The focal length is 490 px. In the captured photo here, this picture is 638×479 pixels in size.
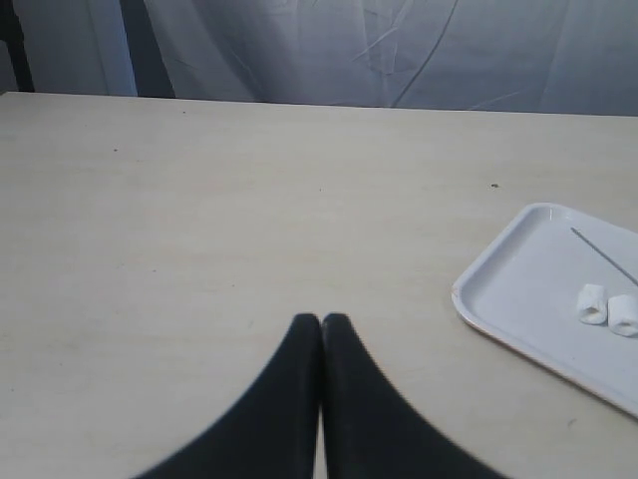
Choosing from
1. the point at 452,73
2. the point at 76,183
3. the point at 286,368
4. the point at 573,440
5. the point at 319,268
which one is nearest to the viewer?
the point at 286,368

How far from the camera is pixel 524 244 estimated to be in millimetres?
419

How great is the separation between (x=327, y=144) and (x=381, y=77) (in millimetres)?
269

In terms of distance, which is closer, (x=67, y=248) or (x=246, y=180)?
(x=67, y=248)

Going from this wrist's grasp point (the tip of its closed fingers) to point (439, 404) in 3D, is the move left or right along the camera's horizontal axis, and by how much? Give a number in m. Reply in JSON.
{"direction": "right", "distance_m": 0.072}

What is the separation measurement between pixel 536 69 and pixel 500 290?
0.504m

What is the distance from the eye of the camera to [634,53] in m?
0.724

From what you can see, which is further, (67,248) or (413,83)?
(413,83)

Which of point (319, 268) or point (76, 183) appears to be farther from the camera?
point (76, 183)

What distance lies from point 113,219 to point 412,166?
1.015 ft

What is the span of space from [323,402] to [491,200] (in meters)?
0.422

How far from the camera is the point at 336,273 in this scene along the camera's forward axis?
0.391 metres

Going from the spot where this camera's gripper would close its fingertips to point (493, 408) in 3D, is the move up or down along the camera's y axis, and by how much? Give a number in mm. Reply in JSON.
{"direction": "down", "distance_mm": 82}

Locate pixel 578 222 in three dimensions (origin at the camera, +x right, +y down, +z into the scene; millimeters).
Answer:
(235, 4, 445)

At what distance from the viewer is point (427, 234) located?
1.434 ft

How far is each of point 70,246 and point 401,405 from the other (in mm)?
403

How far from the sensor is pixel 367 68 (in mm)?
790

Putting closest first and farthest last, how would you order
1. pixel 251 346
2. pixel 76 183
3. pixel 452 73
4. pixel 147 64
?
pixel 251 346, pixel 76 183, pixel 452 73, pixel 147 64

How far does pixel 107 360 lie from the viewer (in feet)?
1.048

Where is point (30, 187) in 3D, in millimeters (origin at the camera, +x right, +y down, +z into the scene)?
(-284, -30, 490)

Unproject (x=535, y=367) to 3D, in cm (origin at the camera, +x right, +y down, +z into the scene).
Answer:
(14.1, 9.7, 32.0)

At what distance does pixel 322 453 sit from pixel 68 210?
0.428m

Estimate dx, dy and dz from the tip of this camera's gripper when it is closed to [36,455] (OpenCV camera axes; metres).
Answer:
(-0.153, 0.097, 0.147)

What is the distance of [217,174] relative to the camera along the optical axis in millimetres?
520

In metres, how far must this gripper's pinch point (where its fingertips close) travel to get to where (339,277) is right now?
0.269

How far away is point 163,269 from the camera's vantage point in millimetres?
392

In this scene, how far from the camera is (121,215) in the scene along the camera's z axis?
0.453 meters
